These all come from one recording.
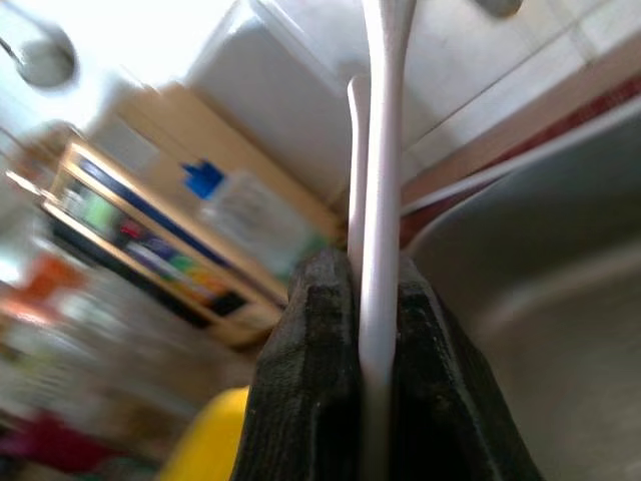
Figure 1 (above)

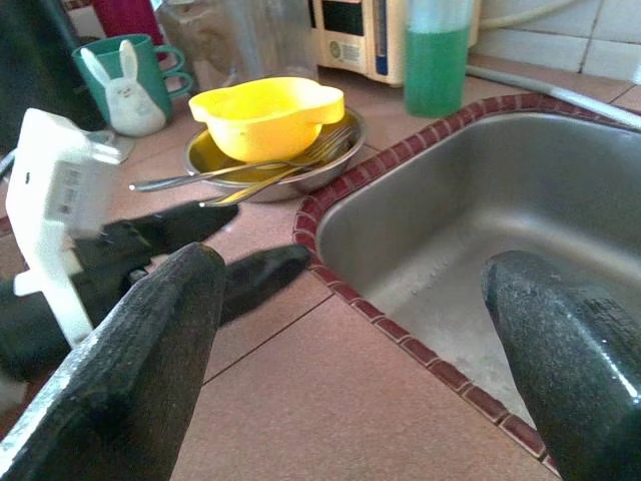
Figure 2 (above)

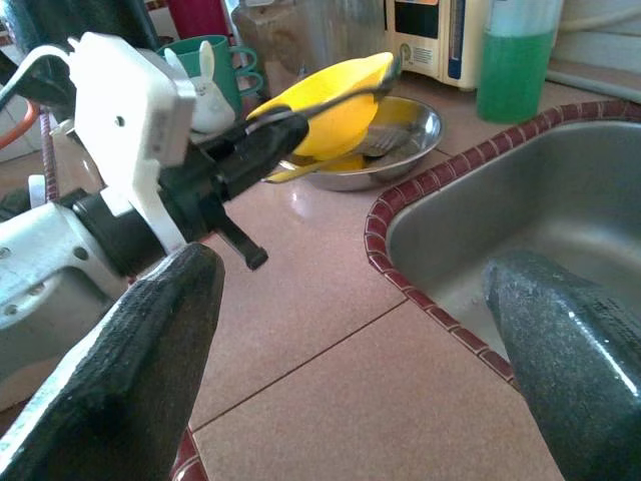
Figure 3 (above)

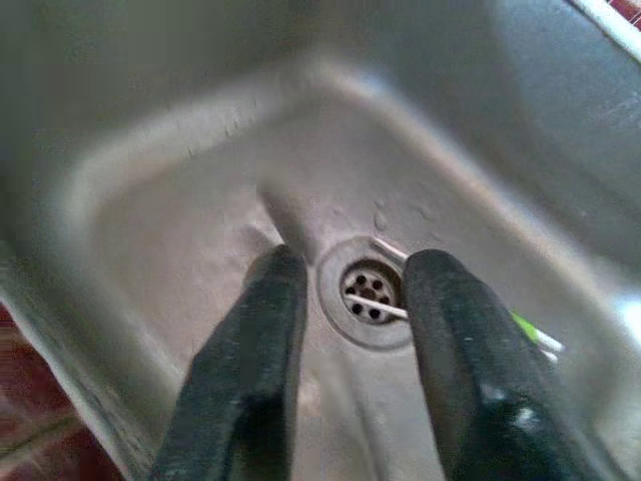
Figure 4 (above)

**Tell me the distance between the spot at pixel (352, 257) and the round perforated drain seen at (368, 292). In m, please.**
0.027

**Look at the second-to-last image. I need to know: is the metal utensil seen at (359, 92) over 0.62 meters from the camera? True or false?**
False

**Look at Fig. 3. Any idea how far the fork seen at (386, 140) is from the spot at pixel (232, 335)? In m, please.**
0.233

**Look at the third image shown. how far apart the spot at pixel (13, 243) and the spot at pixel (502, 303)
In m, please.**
0.180

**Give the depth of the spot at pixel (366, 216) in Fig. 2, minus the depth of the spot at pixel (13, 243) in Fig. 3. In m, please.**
0.197

